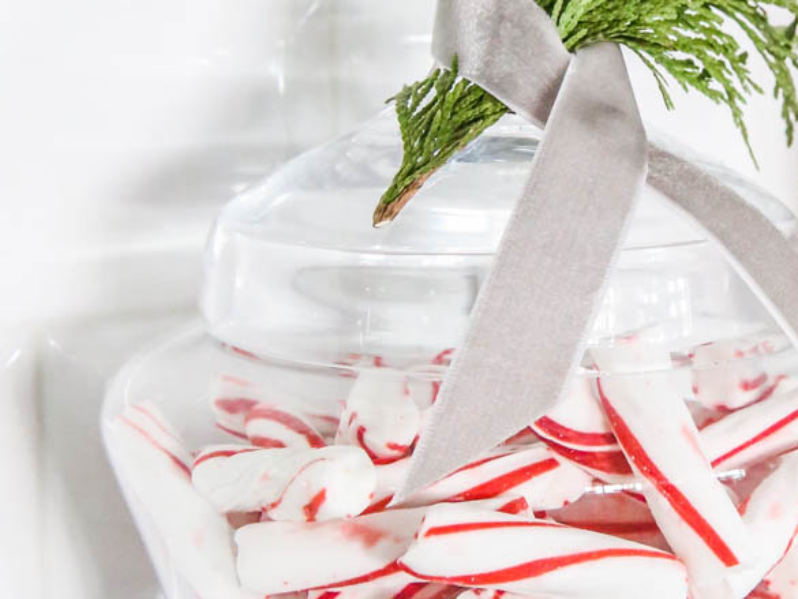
distance from camera to the ribbon bow at (584, 227): 0.616 meters
distance from camera to the green cedar sprig at (633, 7): 0.658 meters
distance from camera to the peppermint candy stick at (547, 562): 0.617 meters
max dimension of the peppermint candy stick at (547, 562): 0.055 meters
